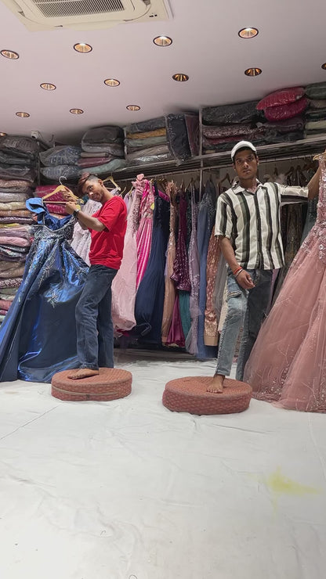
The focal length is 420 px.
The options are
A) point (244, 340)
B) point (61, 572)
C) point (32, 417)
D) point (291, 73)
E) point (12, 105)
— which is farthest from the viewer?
point (12, 105)

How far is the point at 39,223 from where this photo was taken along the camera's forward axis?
2979 millimetres

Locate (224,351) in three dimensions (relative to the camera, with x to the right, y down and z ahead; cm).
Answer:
(30, 30, 207)

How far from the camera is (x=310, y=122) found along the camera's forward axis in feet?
10.1

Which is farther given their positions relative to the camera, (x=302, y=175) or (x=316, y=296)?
(x=302, y=175)

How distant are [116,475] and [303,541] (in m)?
0.59

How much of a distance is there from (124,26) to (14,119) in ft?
6.12

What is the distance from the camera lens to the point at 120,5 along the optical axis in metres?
2.19

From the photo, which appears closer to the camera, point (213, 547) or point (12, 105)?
point (213, 547)

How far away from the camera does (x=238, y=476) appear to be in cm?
133

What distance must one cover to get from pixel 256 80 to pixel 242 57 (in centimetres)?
34

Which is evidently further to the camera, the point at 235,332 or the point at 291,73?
the point at 291,73

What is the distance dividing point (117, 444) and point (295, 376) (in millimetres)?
947

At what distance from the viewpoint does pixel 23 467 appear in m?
1.38

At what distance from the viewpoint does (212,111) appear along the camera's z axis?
11.3 feet

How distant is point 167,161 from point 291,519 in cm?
308

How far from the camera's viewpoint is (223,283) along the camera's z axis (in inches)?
128

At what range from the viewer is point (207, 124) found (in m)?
3.49

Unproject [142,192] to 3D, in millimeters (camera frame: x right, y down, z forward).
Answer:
(-171, -806, 3494)

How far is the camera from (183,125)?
3.54m

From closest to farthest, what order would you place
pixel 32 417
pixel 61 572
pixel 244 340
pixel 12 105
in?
1. pixel 61 572
2. pixel 32 417
3. pixel 244 340
4. pixel 12 105

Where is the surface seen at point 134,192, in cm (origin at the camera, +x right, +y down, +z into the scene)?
(-24, -80, 351)

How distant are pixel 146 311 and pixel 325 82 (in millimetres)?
2112
